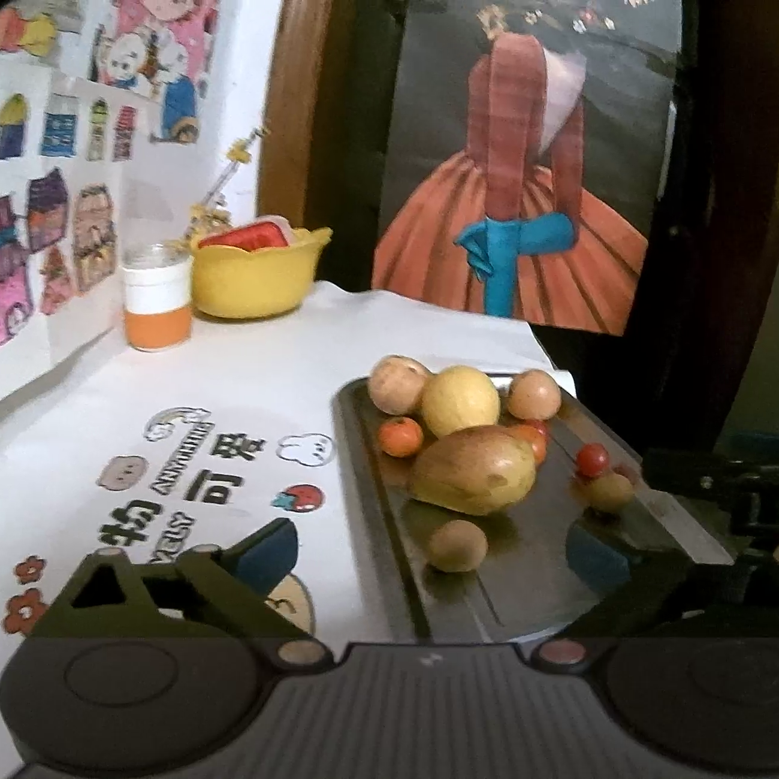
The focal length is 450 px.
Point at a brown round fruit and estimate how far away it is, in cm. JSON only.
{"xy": [459, 545], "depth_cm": 21.3}
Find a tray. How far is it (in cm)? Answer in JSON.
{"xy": [522, 593], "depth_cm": 21.1}
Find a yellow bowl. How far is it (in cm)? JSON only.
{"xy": [236, 282], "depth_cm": 45.4}
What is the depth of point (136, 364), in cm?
37.7
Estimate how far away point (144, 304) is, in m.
0.375
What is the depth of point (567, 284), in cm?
92.0
